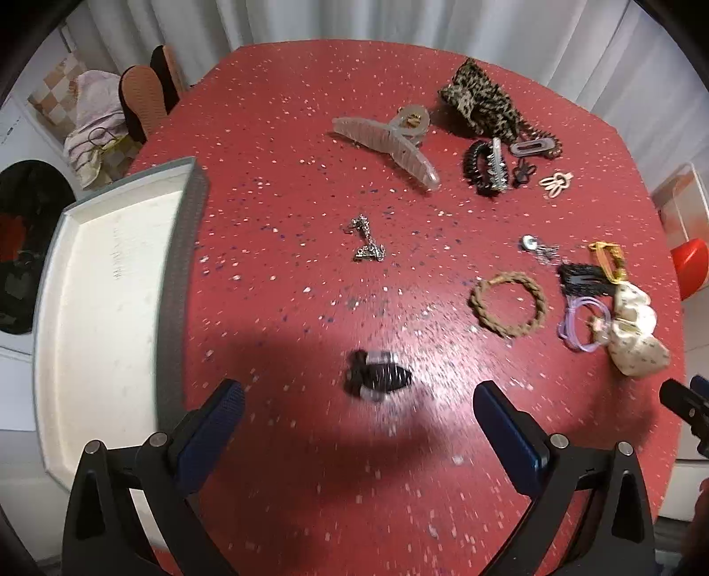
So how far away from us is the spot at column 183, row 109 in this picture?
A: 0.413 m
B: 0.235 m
B
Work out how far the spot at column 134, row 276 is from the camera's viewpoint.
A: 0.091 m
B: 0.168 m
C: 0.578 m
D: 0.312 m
B
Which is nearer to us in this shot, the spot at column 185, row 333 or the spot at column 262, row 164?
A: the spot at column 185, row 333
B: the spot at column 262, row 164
A
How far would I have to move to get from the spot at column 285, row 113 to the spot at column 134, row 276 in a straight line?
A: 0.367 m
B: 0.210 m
B
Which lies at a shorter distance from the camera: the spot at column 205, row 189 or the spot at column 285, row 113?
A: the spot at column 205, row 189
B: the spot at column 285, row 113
A
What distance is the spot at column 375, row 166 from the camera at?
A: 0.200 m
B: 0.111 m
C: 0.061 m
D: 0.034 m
A
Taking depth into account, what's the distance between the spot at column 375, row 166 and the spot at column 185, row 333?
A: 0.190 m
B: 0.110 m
A
